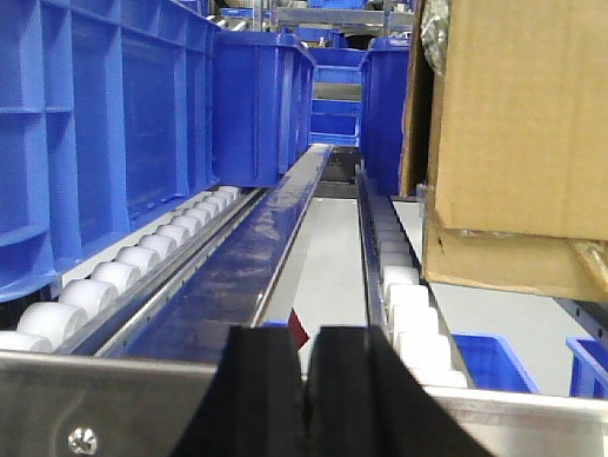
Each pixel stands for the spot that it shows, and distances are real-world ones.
Measured point to point, the point at (295, 125) and the point at (570, 404) are 634mm apart.
The direct distance between the point at (89, 161) and the point at (104, 308) works out to 87mm.
Between the point at (104, 308) and the point at (58, 351), the one lying at greater depth is the point at (104, 308).
The z-distance from the camera to the point at (45, 257) is 279mm.
